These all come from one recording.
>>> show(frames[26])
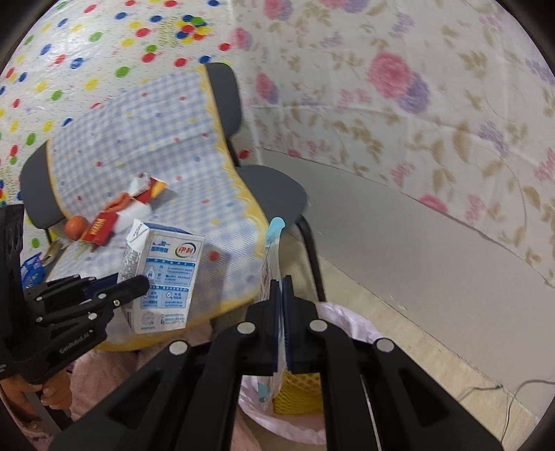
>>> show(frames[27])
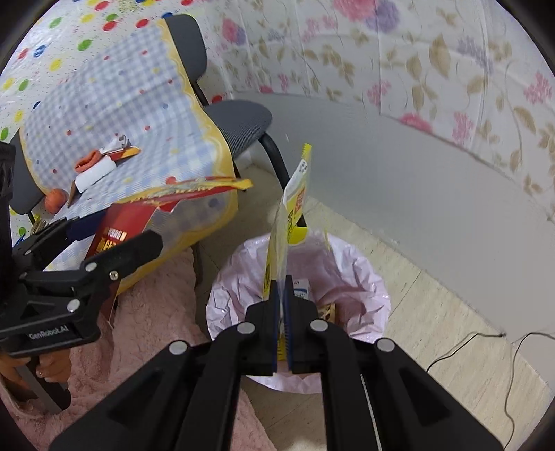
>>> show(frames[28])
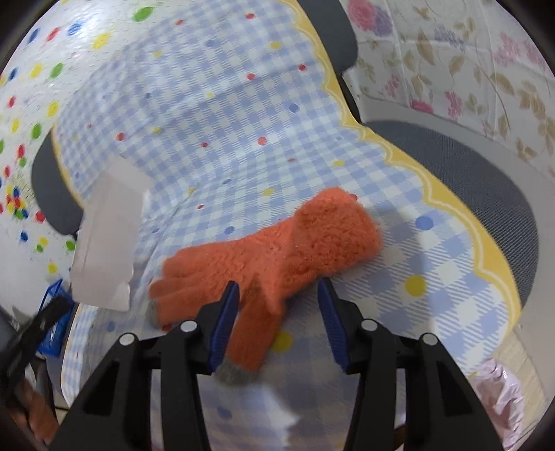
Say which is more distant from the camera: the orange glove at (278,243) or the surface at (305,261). the orange glove at (278,243)
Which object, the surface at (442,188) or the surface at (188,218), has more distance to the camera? the surface at (188,218)
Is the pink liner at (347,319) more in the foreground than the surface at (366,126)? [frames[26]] yes
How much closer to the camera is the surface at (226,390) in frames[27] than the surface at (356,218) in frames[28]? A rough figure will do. 9cm
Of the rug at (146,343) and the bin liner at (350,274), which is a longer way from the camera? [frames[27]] the bin liner
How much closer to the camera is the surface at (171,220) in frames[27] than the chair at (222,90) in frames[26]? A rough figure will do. 23cm
